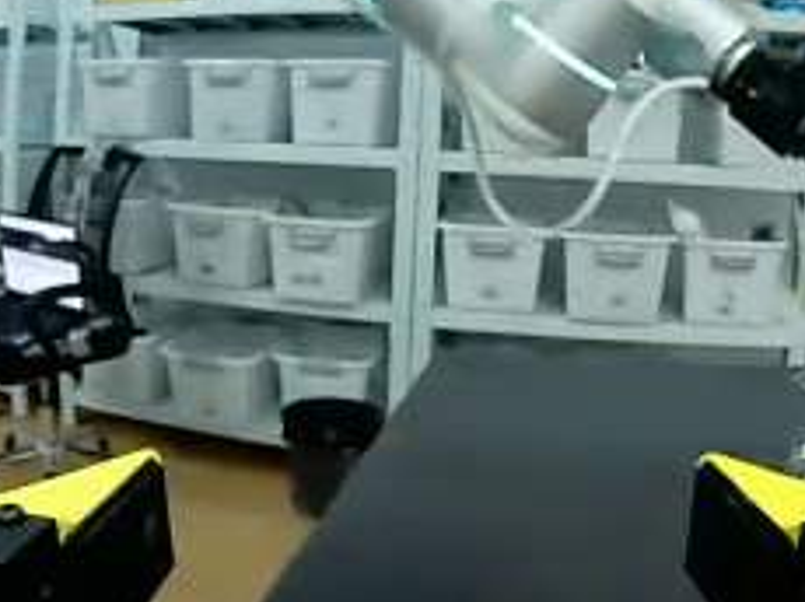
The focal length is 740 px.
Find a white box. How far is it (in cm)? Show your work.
Position in the image: (337, 96)
Edges: (292, 103), (393, 103)
Size in pixels = 393 − 292 = 101 px
Actual size ≈ 28.4 cm
Distance from the camera = focal length × actual size / size in pixels = 740 × 28.4 / 101 = 208.1 cm
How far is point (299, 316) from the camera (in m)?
2.42
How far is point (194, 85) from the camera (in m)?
2.05
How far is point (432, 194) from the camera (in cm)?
195.6
